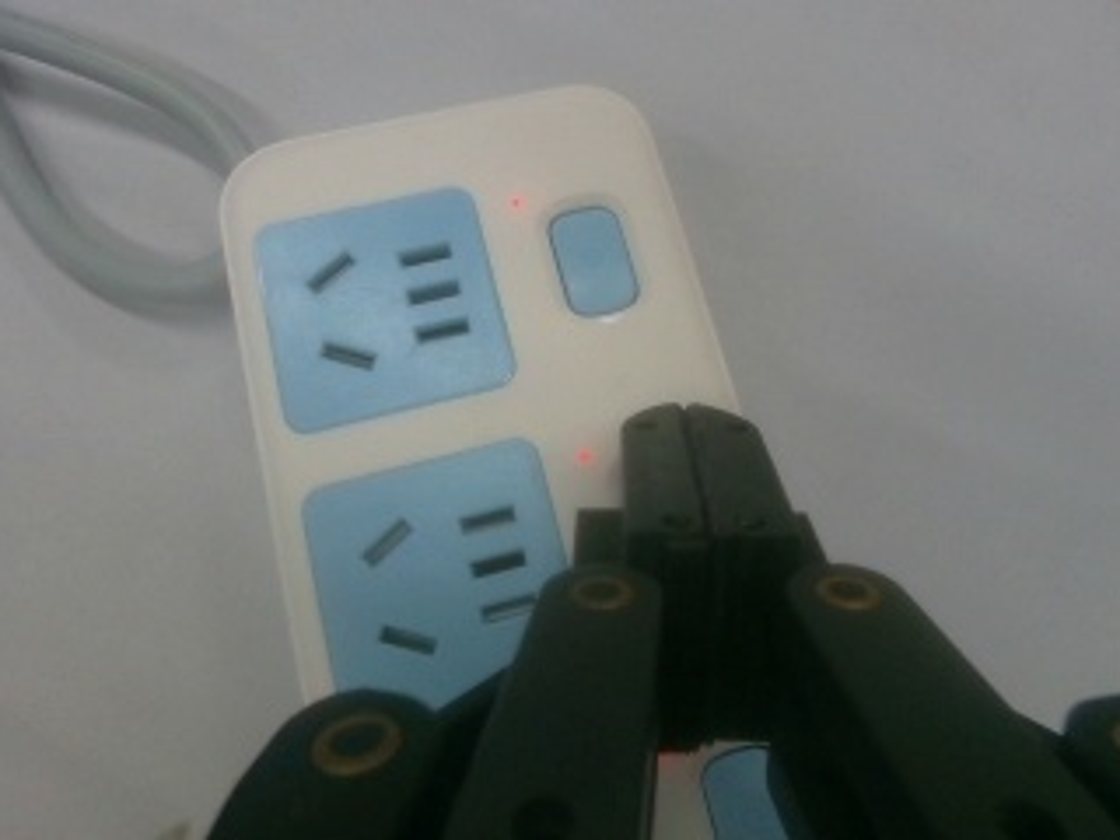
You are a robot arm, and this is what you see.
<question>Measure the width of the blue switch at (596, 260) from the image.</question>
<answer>1.2cm</answer>
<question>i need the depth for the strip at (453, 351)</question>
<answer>11.4cm</answer>
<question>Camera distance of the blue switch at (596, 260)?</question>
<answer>11.9cm</answer>
